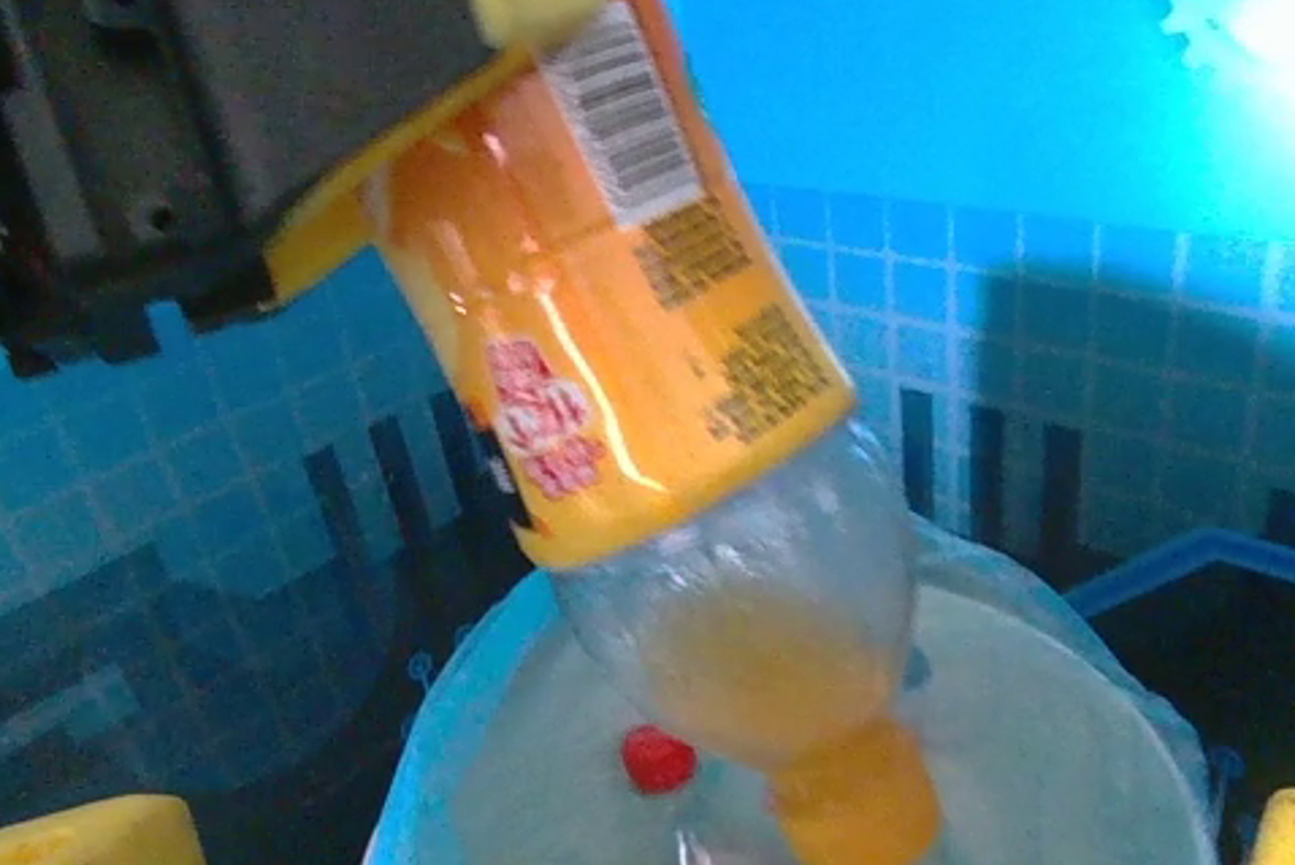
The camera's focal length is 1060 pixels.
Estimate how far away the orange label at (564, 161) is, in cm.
17.9
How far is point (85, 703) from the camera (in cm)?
54.1
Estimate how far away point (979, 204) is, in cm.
50.8
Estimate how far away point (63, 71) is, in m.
0.120
